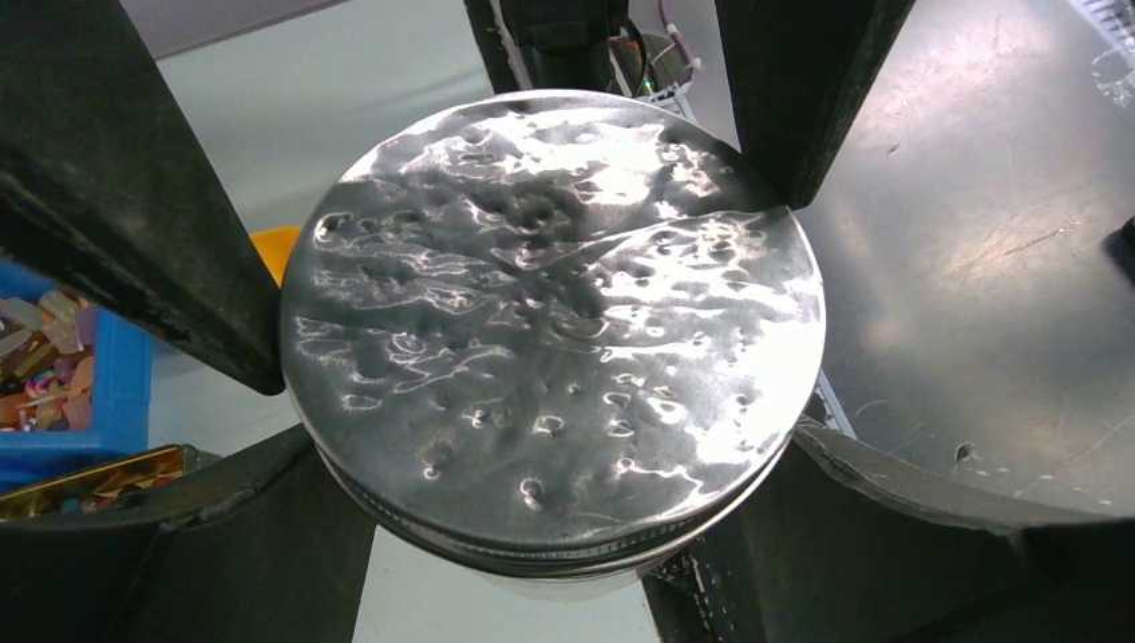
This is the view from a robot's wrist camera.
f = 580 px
**Can I get the width of the round silver lid?**
The round silver lid is approximately 8.0 cm in width.

**Camera-wise, the round silver lid or the blue bin, which is closer?**
Of the round silver lid and the blue bin, nearest the camera position is the round silver lid.

**Calculate the distance from the blue bin located at column 40, row 456 to the round silver lid located at column 553, row 311.**
The round silver lid located at column 553, row 311 lies at a distance from the blue bin located at column 40, row 456 of about 43.8 cm.

